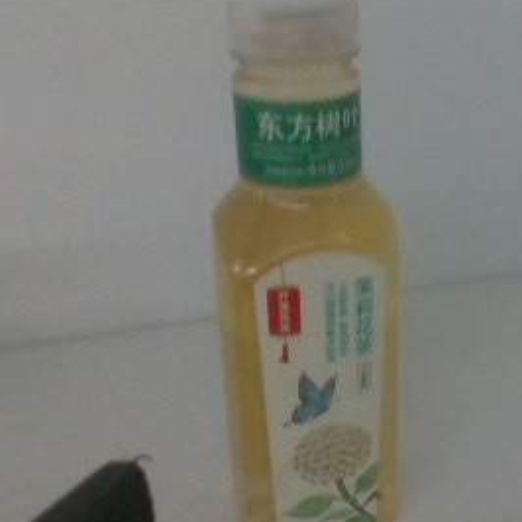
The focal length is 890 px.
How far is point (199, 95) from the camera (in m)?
0.452
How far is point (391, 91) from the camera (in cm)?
48.5
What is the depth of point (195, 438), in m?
0.409
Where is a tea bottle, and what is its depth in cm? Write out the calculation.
Position in the image: (305, 273)
Opposite edges: (216, 275), (399, 264)
Apparent size = √((399 − 216)² + (275 − 264)²) = 183 px
Actual size ≈ 6.1 cm
Distance from the camera = focal length × actual size / apparent size = 890 × 6.1 / 183 = 29.7 cm
